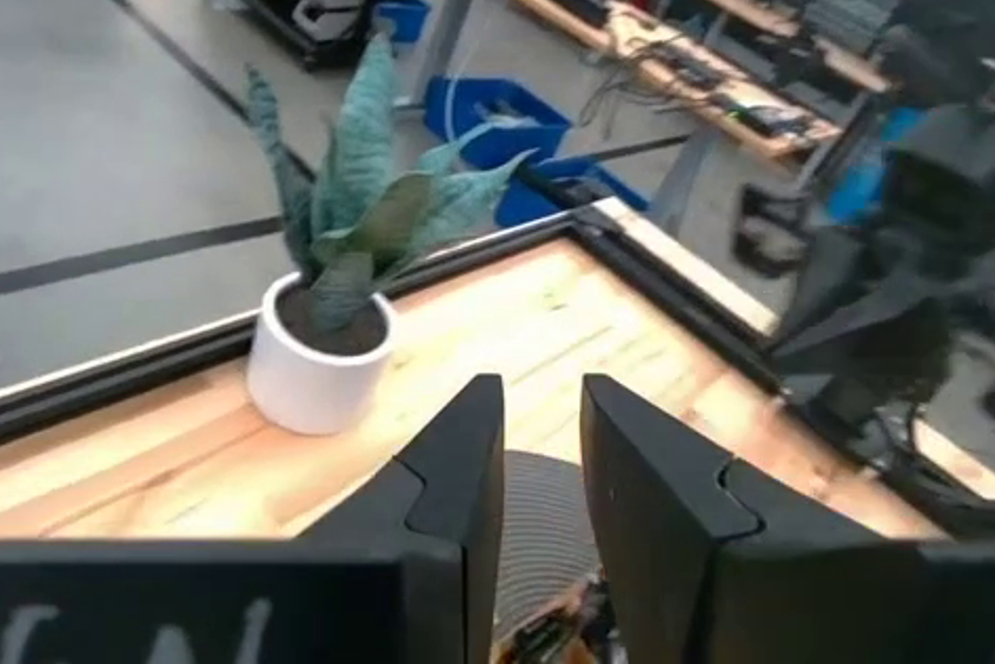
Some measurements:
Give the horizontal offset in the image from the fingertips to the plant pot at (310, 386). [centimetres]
Estimate: 12.4 cm left.

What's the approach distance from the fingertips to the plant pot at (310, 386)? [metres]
Roughly 0.304 m.

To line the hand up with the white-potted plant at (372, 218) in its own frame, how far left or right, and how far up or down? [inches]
Move the gripper 2.7 in left and 1.2 in down.

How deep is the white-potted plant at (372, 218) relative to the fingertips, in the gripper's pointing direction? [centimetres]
25.5 cm along the approach axis.

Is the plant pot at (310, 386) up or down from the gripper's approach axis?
For pointing at the plant pot at (310, 386), the required vertical shift in the gripper frame is down.

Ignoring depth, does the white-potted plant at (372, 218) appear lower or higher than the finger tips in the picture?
The white-potted plant at (372, 218) is higher in the picture.

